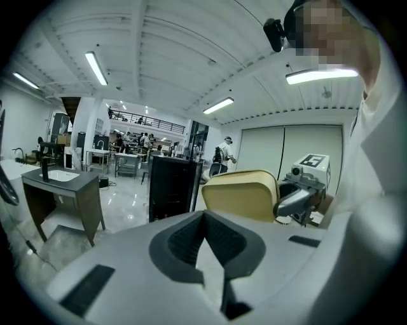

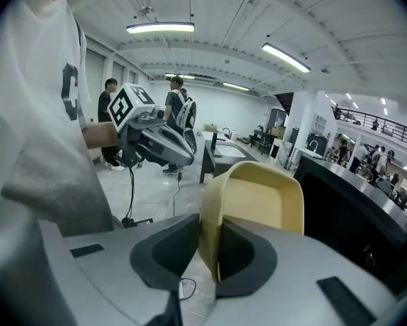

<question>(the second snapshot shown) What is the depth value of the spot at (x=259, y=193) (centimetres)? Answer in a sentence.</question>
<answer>Seen from the camera, the spot at (x=259, y=193) lies at a depth of 15 centimeters.</answer>
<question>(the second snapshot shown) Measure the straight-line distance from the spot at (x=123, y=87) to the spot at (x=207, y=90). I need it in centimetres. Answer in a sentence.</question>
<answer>The segment joining the spot at (x=123, y=87) and the spot at (x=207, y=90) has a length of 553 centimeters.</answer>
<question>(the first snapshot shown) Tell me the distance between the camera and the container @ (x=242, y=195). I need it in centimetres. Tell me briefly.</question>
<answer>The container @ (x=242, y=195) appears at a camera distance of 16 centimeters.</answer>
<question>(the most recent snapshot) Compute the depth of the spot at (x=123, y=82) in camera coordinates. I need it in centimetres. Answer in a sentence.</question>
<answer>The camera sees the spot at (x=123, y=82) at a depth of 263 centimeters.</answer>
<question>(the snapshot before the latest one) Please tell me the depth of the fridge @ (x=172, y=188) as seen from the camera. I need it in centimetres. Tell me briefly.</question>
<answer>The depth of the fridge @ (x=172, y=188) is 99 centimeters.</answer>
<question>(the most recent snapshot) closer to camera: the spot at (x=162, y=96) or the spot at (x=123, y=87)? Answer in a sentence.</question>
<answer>For the spot at (x=162, y=96) versus the spot at (x=123, y=87), closer to the camera is the spot at (x=123, y=87).</answer>
